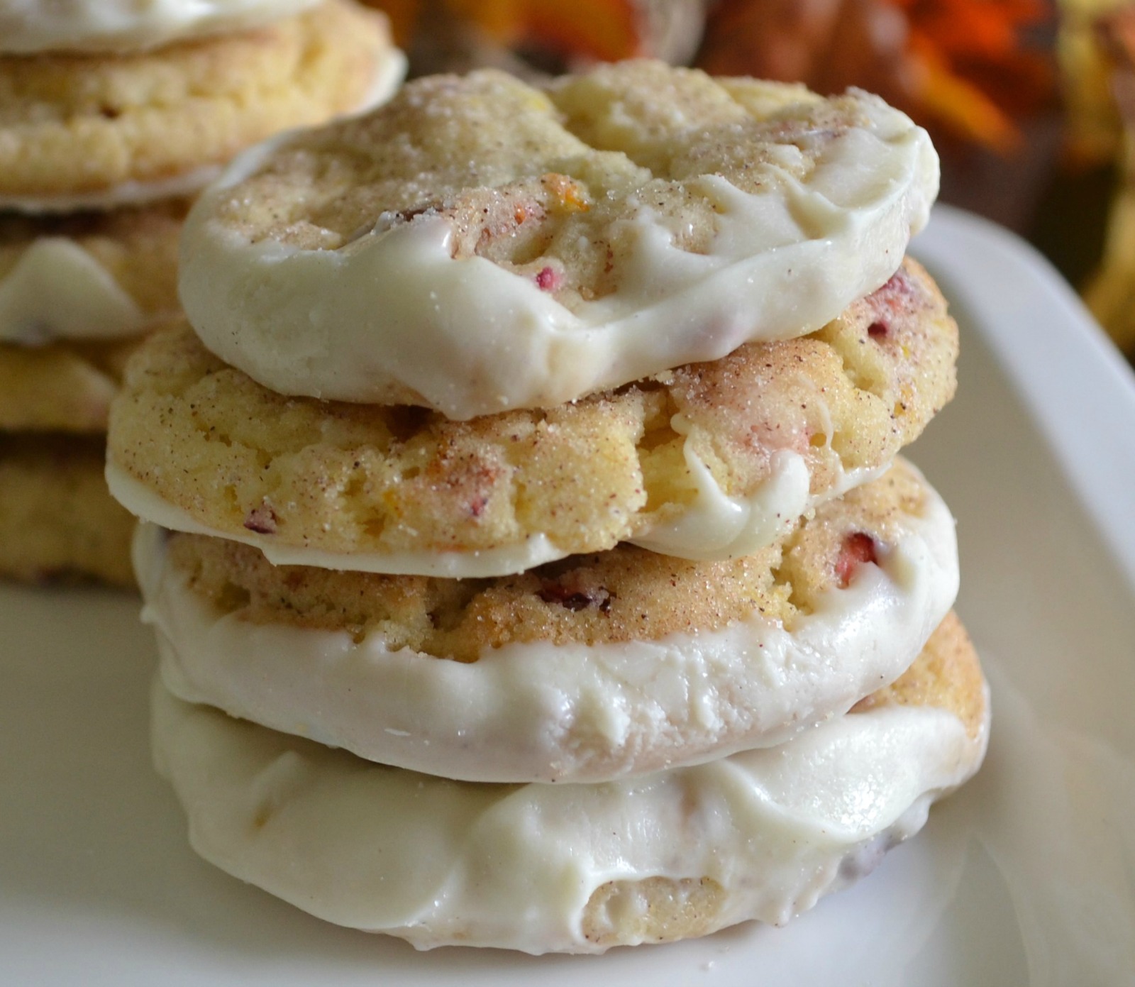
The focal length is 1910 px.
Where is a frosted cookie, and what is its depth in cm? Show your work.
Location: (545, 460)
Opposite edges: (113, 489), (948, 398)
Size in the image = sqrt((948 - 113)**2 + (489 - 398)**2) = 840 px
Real size ~ 6.7 cm
Distance from the camera = focal length * real size / size in the image = 1910 * 6.7 / 840 = 15.2 cm
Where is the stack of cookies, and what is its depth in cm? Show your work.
Location: (556, 512)
Opposite edges: (454, 941), (652, 62)
Size in the image = sqrt((652 - 454)**2 + (941 - 62)**2) = 901 px
Real size ~ 7.5 cm
Distance from the camera = focal length * real size / size in the image = 1910 * 7.5 / 901 = 15.9 cm
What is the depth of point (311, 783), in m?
0.166
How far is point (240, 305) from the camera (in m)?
0.157
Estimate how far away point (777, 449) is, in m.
0.153
